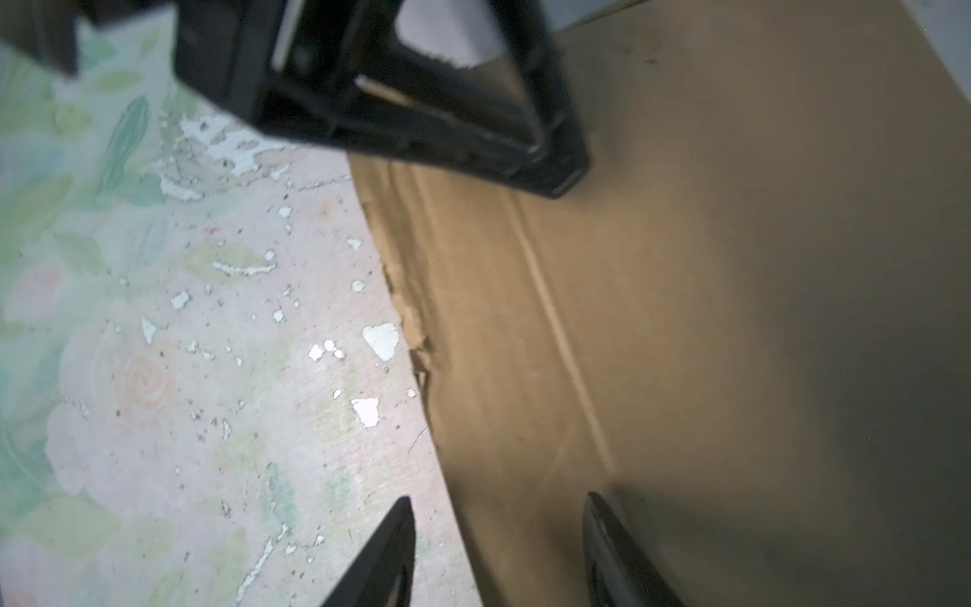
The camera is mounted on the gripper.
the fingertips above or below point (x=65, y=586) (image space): above
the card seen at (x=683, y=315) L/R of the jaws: right
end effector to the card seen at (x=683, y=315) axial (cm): 3.7
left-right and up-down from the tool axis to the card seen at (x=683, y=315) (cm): 6.3 to the right and 3.8 up
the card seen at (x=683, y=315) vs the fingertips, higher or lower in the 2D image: higher
